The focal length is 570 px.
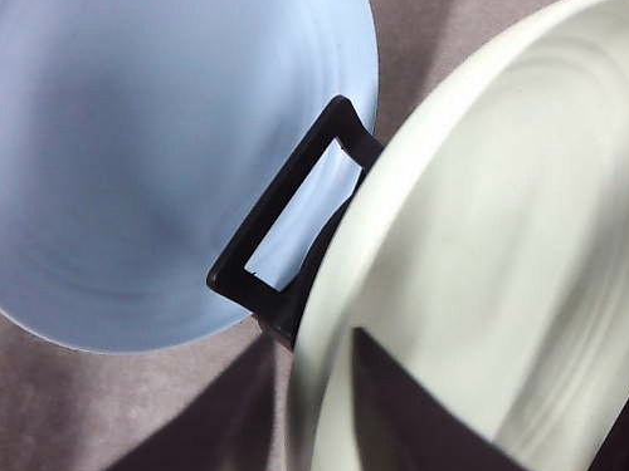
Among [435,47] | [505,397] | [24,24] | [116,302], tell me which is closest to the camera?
[24,24]

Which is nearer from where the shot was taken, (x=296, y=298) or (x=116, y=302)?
(x=116, y=302)

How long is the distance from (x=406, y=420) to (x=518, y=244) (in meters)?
0.111

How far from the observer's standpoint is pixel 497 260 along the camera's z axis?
0.178 metres

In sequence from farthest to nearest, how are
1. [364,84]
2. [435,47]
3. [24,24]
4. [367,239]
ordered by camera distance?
[435,47] → [364,84] → [24,24] → [367,239]

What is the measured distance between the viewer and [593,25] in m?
0.143

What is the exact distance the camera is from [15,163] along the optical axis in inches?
7.79

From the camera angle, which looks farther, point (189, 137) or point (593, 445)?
point (189, 137)

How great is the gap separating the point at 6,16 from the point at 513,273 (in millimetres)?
182

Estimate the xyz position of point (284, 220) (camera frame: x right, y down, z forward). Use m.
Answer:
(-0.015, -0.008, 0.293)

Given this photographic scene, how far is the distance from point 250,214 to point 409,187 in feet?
0.493

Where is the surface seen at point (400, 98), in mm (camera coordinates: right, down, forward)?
(51, -81, 333)

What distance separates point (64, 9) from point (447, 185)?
0.145 meters

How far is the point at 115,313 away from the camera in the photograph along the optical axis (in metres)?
0.249

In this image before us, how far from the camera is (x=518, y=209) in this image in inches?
6.89

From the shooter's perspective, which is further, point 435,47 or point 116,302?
point 435,47

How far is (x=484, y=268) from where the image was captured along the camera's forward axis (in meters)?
0.174

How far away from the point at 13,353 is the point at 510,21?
36.1 centimetres

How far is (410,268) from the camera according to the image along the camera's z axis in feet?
0.481

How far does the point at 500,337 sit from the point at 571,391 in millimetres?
52

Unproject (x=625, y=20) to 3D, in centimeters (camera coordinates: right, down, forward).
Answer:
(8.1, -5.6, 14.7)

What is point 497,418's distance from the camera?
205mm

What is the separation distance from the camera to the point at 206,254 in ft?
0.930
